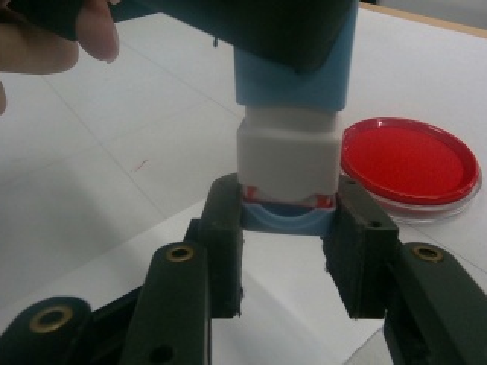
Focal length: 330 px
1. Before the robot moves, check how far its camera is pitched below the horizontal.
About 43 degrees
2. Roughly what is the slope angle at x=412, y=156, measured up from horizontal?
About 1 degree
